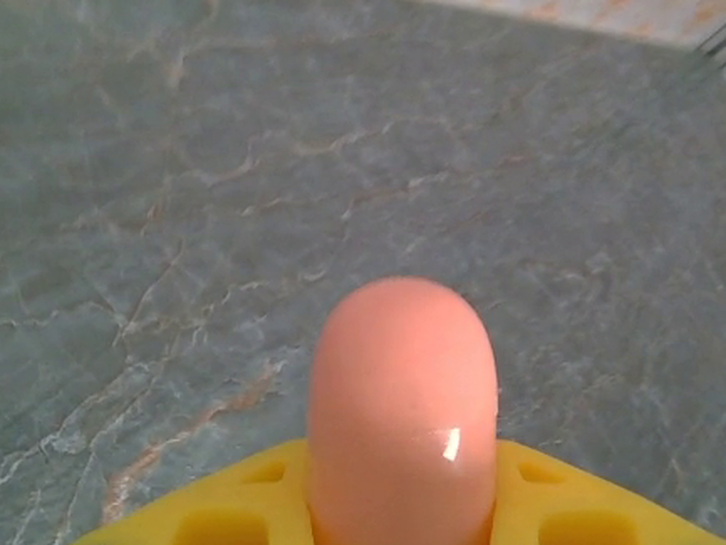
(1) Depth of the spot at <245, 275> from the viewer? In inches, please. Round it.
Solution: 12 inches
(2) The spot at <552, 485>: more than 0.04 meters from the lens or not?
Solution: Yep
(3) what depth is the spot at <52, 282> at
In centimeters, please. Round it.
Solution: 25 centimeters
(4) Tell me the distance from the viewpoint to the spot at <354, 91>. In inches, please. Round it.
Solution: 15 inches
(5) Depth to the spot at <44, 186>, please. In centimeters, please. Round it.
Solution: 27 centimeters
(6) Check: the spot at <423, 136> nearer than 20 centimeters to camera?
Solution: Nope
